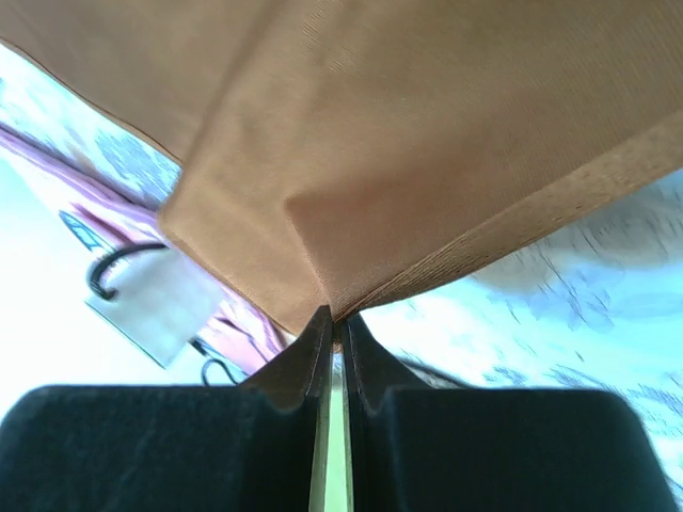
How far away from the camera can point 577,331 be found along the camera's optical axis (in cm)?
14.8

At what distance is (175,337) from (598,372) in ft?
0.991

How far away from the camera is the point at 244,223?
0.600ft

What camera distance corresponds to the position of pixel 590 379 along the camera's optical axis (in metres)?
0.164

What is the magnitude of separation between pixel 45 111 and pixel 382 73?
333 mm

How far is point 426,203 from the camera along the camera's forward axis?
128mm

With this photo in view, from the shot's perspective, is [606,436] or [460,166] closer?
[606,436]

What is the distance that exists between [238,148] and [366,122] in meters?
0.063

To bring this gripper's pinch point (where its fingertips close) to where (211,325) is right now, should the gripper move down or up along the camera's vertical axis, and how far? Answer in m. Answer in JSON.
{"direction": "down", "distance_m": 0.064}

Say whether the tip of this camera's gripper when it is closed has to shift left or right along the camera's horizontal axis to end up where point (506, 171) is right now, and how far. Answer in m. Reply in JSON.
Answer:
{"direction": "right", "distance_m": 0.046}

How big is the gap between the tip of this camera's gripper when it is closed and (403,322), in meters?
0.084

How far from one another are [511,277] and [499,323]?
0.033 m

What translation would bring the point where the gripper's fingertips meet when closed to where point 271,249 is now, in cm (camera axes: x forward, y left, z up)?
(3.4, 2.9, 2.4)

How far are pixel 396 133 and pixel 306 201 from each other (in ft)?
0.152

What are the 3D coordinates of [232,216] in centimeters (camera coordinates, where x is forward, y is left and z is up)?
(18.2, 4.8, 1.9)

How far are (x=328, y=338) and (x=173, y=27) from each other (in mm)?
133

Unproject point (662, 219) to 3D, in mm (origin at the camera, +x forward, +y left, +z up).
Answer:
(100, -78, 10)

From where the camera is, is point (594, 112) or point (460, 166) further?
point (460, 166)

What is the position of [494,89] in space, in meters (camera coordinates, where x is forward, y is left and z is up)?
(0.100, -0.037, 0.041)

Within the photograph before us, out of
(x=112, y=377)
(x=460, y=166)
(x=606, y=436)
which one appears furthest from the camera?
(x=112, y=377)

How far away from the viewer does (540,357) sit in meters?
0.173

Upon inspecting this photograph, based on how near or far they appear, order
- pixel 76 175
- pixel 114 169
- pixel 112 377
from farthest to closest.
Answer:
1. pixel 112 377
2. pixel 76 175
3. pixel 114 169

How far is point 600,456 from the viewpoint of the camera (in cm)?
3.0

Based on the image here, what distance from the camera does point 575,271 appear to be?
0.422 ft

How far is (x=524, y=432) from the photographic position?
0.032m

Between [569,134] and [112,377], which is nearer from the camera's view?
[569,134]

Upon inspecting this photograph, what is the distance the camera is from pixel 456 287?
0.173 m
